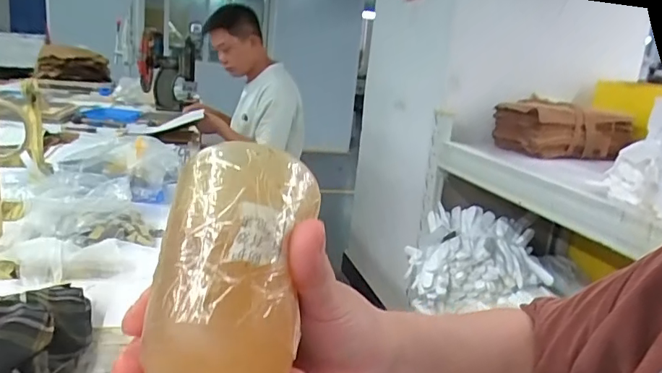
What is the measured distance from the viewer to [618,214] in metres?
1.000

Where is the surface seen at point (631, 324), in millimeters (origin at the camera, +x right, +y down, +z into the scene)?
(158, 72, 260)

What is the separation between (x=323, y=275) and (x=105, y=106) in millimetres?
2551

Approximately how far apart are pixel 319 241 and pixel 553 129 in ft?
5.143

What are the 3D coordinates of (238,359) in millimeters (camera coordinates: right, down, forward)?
(-31, 59, 169)

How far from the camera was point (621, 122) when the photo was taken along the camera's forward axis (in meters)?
1.619

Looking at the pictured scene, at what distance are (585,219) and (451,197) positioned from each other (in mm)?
760

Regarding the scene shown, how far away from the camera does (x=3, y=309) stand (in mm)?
513

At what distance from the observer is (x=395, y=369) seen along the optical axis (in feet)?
0.862

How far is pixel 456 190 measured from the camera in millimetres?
1811

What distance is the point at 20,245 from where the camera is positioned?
0.690 meters

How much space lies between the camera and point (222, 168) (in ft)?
0.651

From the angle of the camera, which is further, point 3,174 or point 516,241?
point 516,241

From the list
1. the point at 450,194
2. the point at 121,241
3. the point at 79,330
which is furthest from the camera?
the point at 450,194

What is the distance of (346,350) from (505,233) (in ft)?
5.089

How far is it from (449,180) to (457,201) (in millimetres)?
87

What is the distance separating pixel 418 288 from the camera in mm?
1655

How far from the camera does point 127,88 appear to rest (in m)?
2.660

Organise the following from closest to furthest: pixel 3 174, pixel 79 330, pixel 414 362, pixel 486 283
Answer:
pixel 414 362 → pixel 79 330 → pixel 3 174 → pixel 486 283

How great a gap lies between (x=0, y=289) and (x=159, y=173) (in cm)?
48.3

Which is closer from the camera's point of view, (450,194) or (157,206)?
(157,206)

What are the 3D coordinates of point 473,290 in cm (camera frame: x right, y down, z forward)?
(45.4, 33.2, 158.6)

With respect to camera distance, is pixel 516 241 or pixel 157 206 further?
pixel 516 241
